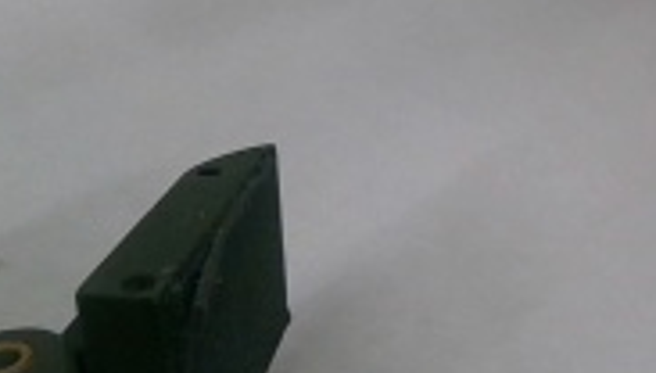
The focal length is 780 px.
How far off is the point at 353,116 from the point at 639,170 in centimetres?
6.6

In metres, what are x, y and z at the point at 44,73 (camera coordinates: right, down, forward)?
(-0.049, -0.020, 0.145)

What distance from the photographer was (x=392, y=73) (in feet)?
0.54

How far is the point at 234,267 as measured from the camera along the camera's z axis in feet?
0.28

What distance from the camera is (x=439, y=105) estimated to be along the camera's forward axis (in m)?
0.16

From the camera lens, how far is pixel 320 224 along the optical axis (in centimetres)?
14.1

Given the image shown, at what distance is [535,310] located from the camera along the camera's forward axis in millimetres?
141

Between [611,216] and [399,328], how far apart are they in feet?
0.18

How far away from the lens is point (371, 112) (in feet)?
0.52

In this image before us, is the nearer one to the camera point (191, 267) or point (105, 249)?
point (191, 267)

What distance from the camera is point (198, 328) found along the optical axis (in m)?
0.07

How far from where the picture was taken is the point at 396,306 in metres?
0.14

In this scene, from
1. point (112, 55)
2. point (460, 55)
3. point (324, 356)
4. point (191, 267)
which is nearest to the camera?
point (191, 267)

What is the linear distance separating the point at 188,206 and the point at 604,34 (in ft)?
0.45

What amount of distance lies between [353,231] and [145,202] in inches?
1.41

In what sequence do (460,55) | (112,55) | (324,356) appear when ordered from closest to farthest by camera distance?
1. (324,356)
2. (112,55)
3. (460,55)

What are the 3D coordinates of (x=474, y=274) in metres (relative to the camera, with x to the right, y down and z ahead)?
(0.028, 0.016, 0.142)

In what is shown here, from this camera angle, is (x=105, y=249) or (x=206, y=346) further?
(x=105, y=249)

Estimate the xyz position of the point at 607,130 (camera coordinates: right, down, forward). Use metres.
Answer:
(0.063, -0.013, 0.169)

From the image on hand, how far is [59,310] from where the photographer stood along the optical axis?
0.12m

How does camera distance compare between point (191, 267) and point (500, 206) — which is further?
point (500, 206)

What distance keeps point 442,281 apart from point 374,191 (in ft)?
0.07

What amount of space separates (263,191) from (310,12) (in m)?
0.08
